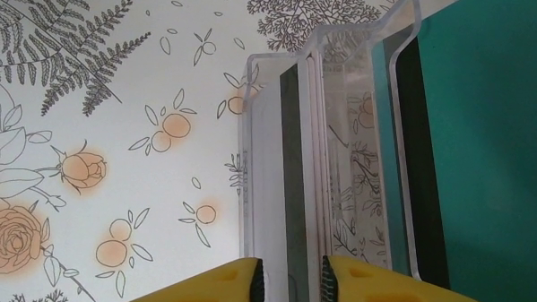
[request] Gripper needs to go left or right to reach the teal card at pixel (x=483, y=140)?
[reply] right
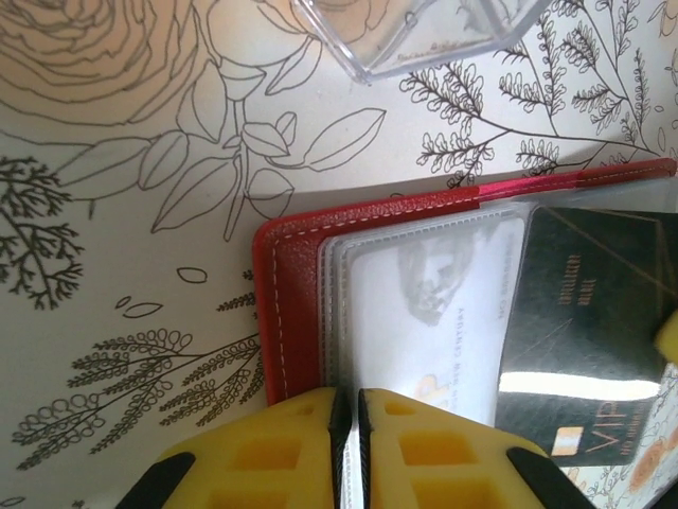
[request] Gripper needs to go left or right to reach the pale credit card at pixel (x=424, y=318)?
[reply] right
